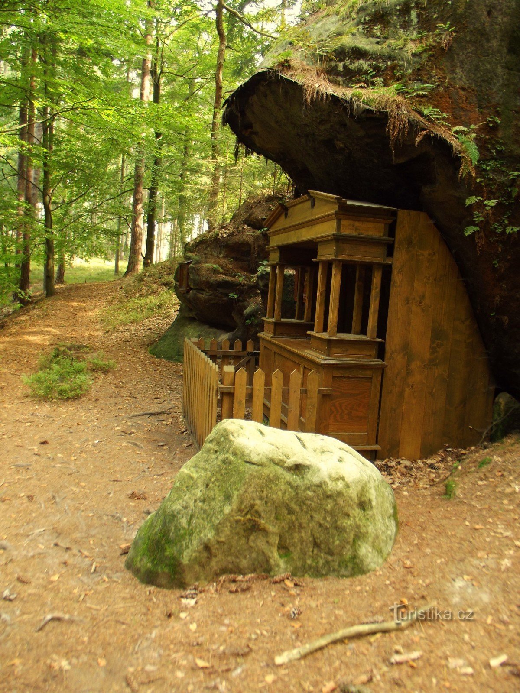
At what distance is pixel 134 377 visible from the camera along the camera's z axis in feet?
35.7

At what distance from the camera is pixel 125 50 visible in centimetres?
1195

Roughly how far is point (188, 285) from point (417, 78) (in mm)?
8063

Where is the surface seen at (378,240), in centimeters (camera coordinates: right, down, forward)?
(146, -131, 589)

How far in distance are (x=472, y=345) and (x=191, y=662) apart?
521 centimetres

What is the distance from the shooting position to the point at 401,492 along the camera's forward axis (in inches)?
206

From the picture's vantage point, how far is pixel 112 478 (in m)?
5.79

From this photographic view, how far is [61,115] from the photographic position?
1269cm

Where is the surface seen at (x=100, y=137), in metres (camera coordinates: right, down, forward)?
(-5.13, -6.71, 15.34)

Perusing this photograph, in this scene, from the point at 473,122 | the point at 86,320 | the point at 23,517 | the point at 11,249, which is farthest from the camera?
the point at 86,320

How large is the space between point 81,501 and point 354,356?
142 inches

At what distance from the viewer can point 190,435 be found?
7.43 m

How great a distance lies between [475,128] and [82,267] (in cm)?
3329

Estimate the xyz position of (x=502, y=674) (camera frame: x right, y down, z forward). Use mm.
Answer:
(1135, 1538, 2238)

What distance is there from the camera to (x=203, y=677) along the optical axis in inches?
98.5

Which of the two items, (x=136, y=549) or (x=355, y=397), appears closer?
(x=136, y=549)

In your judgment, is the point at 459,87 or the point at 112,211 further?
the point at 112,211

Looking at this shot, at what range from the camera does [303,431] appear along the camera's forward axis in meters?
6.02

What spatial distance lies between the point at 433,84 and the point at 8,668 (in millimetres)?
6862

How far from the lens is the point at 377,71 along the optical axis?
616 centimetres

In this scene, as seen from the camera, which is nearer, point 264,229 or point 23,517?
point 23,517

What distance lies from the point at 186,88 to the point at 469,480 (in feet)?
87.5

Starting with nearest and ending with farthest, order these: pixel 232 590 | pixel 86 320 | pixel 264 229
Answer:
pixel 232 590, pixel 264 229, pixel 86 320
